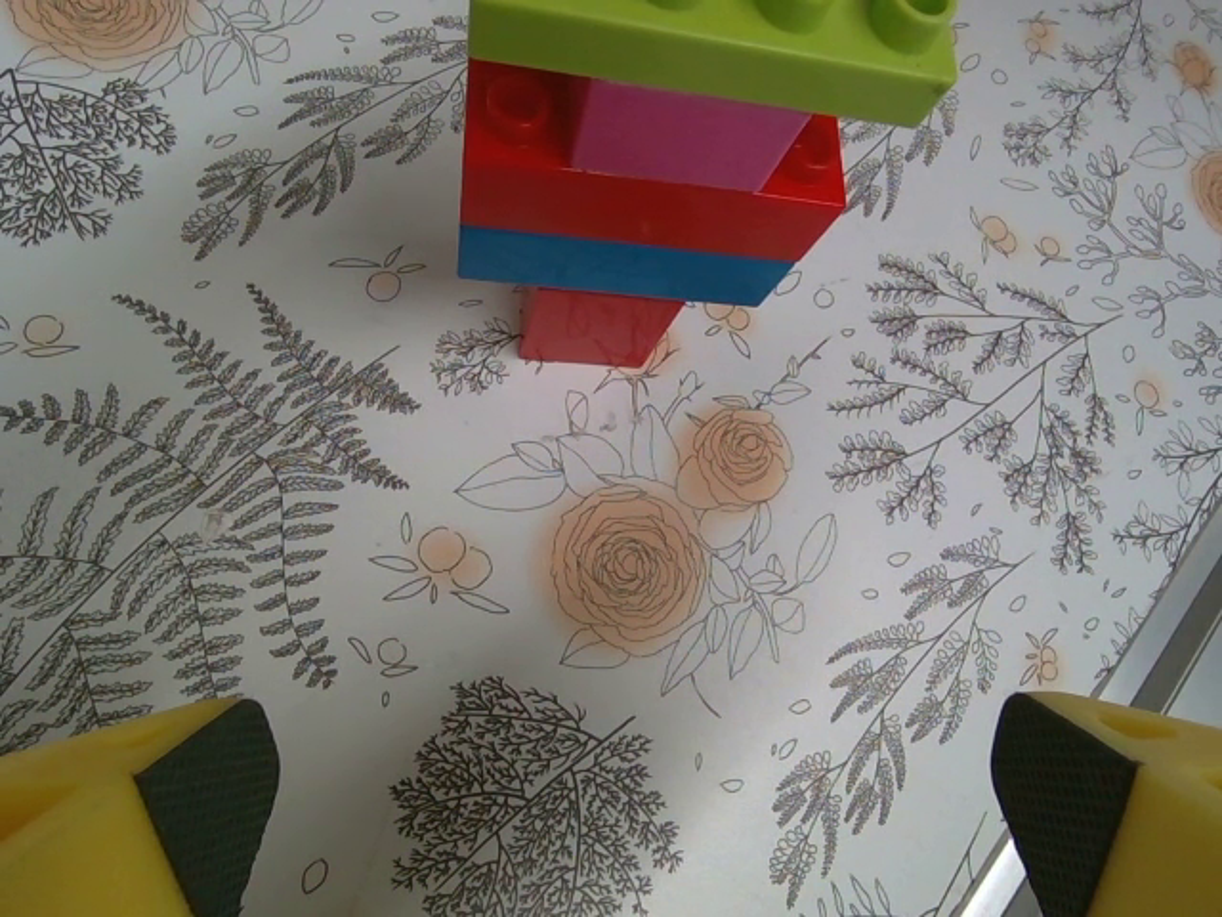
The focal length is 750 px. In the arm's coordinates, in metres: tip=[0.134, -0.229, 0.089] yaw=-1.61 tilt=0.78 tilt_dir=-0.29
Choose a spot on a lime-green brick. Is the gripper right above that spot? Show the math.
Lime-green brick: pixel (846, 58)
Where the gripper would land: (548, 714)
Error right in the image ≈ 0.022 m
Error up in the image ≈ 0.081 m
Image right, in the arm's axes = (cos(yaw), sin(yaw)) = (cos(-1.61), sin(-1.61)) = (-0.039, -0.999)
Image up, in the arm's axes = (-sin(yaw), cos(yaw)) = (0.999, -0.039)
Move = error right × image right + error up × image up = 0.022 × (-0.039, -0.999) + 0.081 × (0.999, -0.039) = (0.080, -0.025) m
Goal = tip + move = (0.134, -0.229) + (0.080, -0.025) = (0.214, -0.254) m
Distance to move = √(0.080² + (-0.025)²) = 0.084 m
Lined up (within 0.02 m)? 0.084 ≥ 0.02, so no
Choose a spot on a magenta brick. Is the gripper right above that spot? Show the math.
Magenta brick: pixel (638, 132)
Where the gripper would land: (548, 714)
Error right in the image ≈ -0.001 m
Error up in the image ≈ 0.081 m
Image right, in the arm's axes = (cos(yaw), sin(yaw)) = (cos(-1.61), sin(-1.61)) = (-0.039, -0.999)
Image up, in the arm's axes = (-sin(yaw), cos(yaw)) = (0.999, -0.039)
Move = error right × image right + error up × image up = -0.001 × (-0.039, -0.999) + 0.081 × (0.999, -0.039) = (0.081, -0.002) m
Goal = tip + move = (0.134, -0.229) + (0.081, -0.002) = (0.215, -0.231) m
Distance to move = √(0.081² + (-0.002)²) = 0.081 m
Lined up (within 0.02 m)? 0.081 ≥ 0.02, so no
